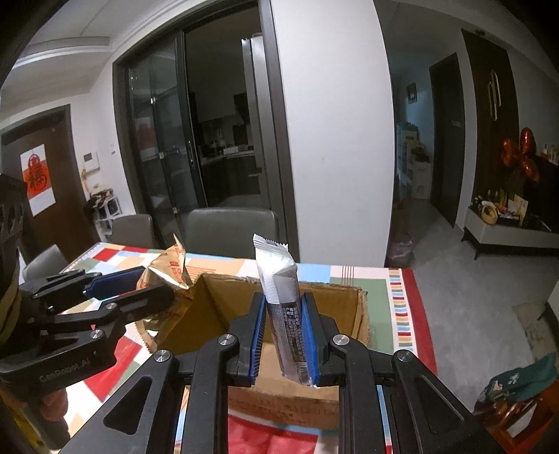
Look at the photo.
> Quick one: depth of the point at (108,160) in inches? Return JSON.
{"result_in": 59.5}
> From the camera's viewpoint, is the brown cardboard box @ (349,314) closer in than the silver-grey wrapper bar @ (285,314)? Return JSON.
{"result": false}
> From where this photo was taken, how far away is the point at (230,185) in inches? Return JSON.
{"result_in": 136.7}
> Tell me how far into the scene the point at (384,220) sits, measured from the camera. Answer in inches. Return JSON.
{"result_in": 47.0}
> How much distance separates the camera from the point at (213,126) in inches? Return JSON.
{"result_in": 131.9}
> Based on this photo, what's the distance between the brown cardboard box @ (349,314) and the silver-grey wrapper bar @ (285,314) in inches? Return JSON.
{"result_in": 7.5}
